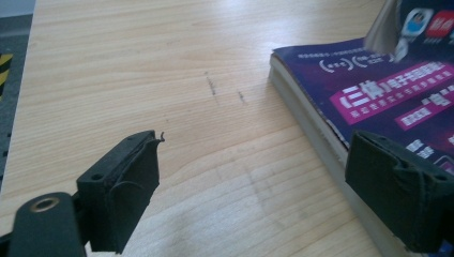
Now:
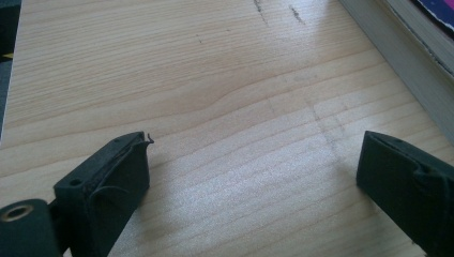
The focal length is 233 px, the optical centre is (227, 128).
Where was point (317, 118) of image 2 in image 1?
[252, 182]
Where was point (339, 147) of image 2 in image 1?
[267, 204]
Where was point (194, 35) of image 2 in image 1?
[162, 115]
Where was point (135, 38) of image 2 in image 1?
[115, 117]
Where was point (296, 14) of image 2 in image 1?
[241, 97]
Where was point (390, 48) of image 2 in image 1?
[305, 126]
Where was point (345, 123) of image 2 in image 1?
[272, 185]
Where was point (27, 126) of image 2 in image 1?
[21, 197]
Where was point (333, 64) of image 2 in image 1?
[266, 138]
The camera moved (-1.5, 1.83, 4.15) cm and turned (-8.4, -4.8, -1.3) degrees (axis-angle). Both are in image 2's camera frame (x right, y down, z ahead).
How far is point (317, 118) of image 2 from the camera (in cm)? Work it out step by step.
Match in image 1: (252, 182)
Lens distortion: small
Corrected for the turn = (252, 182) rotated by (8.4, 4.8, 1.3) degrees = (270, 148)
Disparity in x = 270 − 317 = -47 px
Pixels from centre = 270 − 227 = 43 px
Depth = (focal length × move right − pixels from centre × move ahead) / disparity = (233 × (-1.5) − 43 × 4.15) / (-47) = (-349.5 − 178.45) / (-47) = -527.95 / (-47) = 11.2 cm
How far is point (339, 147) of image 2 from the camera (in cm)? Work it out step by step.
Match in image 1: (267, 204)
Lens distortion: small
Corrected for the turn = (267, 204) rotated by (8.4, 4.8, 1.3) degrees = (284, 170)
Disparity in x = 284 − 339 = -55 px
Pixels from centre = 284 − 227 = 57 px
Depth = (focal length × move right − pixels from centre × move ahead) / disparity = (233 × (-1.5) − 57 × 4.15) / (-55) = (-349.5 − 236.55) / (-55) = -586.05 / (-55) = 10.7 cm
